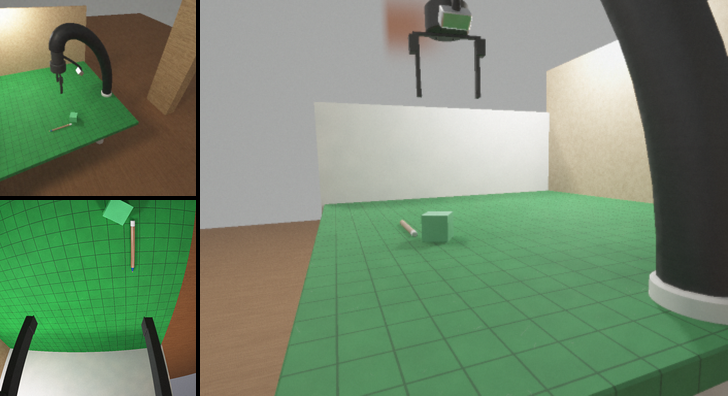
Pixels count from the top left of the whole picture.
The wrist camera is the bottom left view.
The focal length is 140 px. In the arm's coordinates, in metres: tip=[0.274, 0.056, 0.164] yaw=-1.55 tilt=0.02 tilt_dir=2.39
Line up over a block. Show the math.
Block: at (117, 211)
Where the gripper would land: (97, 235)
Offset right in the picture ~ 0.040 m
Offset up in the picture ~ 0.069 m
Picture right, in the arm's axes = (cos(yaw), sin(yaw)) = (cos(-1.55), sin(-1.55)) = (0.021, -1.000)
Picture up, in the arm's axes = (-sin(yaw), cos(yaw)) = (1.000, 0.021)
Move = offset right * picture right + offset up * picture up = 0.040 * (0.021, -1.000) + 0.069 * (1.000, 0.021) = (0.070, -0.039) m
Goal = tip + move = (0.274, 0.056) + (0.070, -0.039) = (0.344, 0.017) m
Distance to move = sqrt(0.070**2 + (-0.039)**2) = 0.080 m
Lined up before moving (within 0.02 m)? 0.080 >= 0.02, so no
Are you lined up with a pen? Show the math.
Pen: at (132, 244)
Where the gripper would land: (97, 235)
Offset right in the picture ~ 0.087 m
Offset up in the picture ~ -0.016 m
Picture right, in the arm's axes = (cos(yaw), sin(yaw)) = (cos(-1.55), sin(-1.55)) = (0.021, -1.000)
Picture up, in the arm's axes = (-sin(yaw), cos(yaw)) = (1.000, 0.021)
Move = offset right * picture right + offset up * picture up = 0.087 * (0.021, -1.000) + (-0.016) * (1.000, 0.021) = (-0.014, -0.087) m
Goal = tip + move = (0.274, 0.056) + (-0.014, -0.087) = (0.260, -0.031) m
Distance to move = sqrt((-0.014)**2 + (-0.087)**2) = 0.088 m
Lined up (within 0.02 m)? 0.088 >= 0.02, so no
